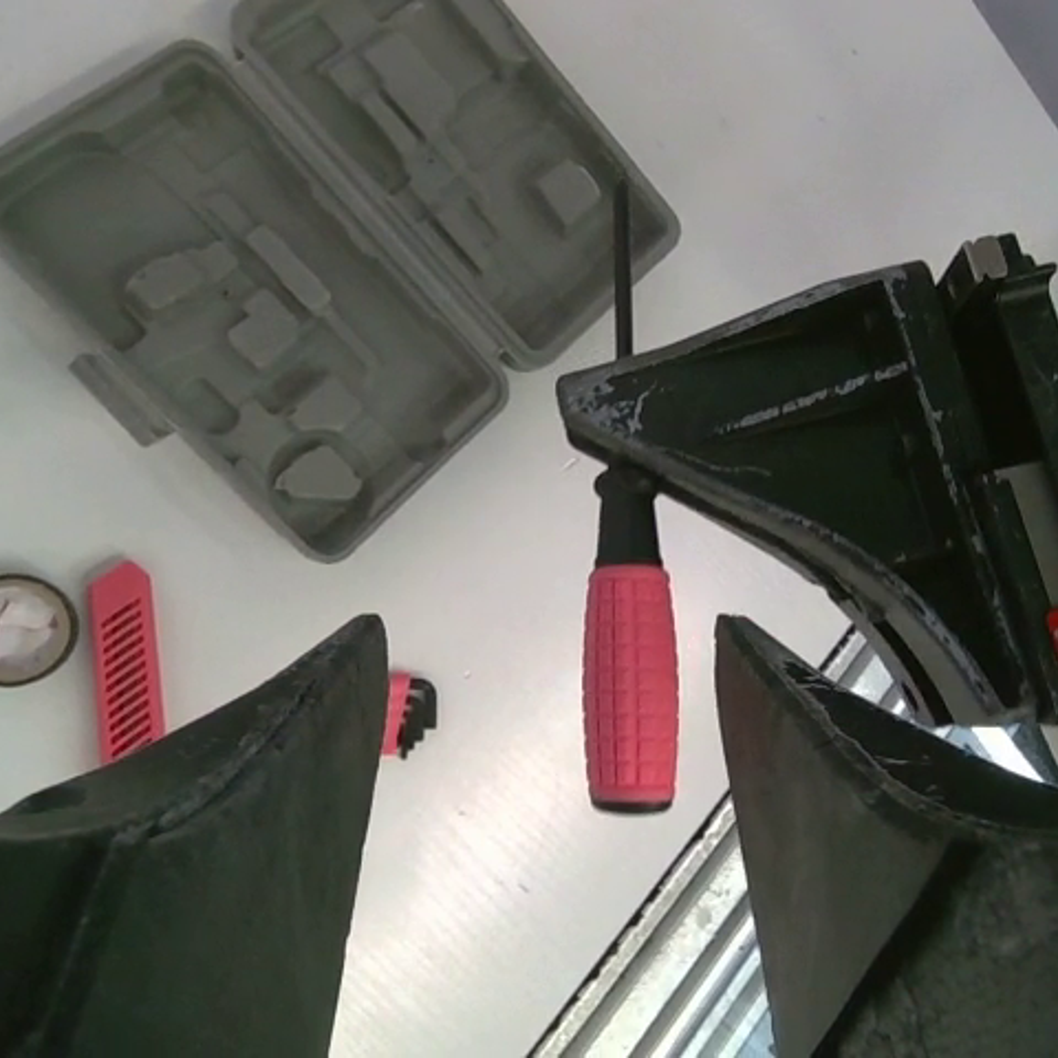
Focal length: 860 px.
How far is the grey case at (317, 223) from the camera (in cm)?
35.3
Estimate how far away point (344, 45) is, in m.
0.392
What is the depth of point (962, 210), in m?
0.549
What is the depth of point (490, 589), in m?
0.403
